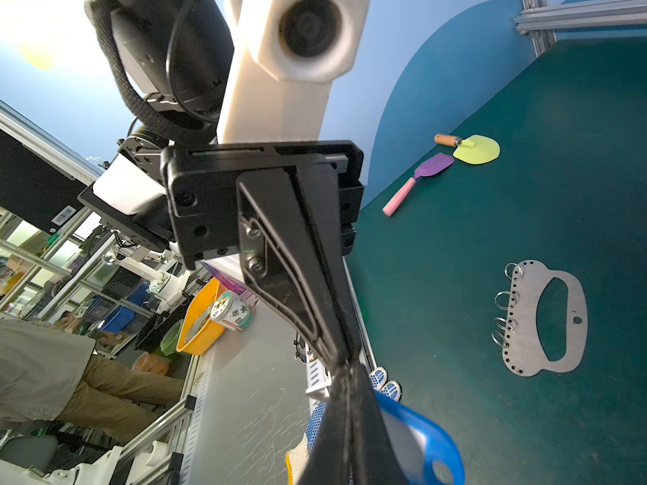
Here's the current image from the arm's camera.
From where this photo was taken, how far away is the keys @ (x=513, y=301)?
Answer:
364 millimetres
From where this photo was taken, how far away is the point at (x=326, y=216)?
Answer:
115 millimetres
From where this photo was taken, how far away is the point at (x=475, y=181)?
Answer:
523 millimetres
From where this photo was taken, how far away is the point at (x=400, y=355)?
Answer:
443 millimetres
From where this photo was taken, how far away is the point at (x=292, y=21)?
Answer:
84 millimetres
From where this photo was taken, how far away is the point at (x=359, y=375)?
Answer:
87 millimetres
